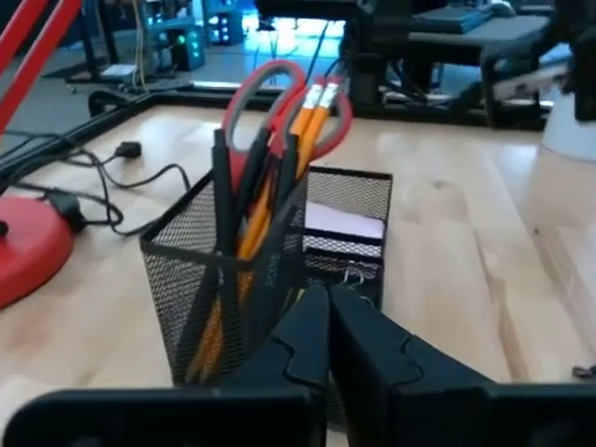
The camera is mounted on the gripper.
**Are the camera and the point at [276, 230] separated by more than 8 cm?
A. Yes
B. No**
A

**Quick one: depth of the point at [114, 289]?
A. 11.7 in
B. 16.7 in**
A

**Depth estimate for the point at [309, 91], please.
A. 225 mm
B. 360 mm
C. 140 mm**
A

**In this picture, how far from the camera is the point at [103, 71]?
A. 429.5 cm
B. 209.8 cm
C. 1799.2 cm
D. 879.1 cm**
A

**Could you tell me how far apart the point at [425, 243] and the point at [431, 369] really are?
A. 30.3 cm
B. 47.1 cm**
A

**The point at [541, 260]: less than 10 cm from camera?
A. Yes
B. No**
B

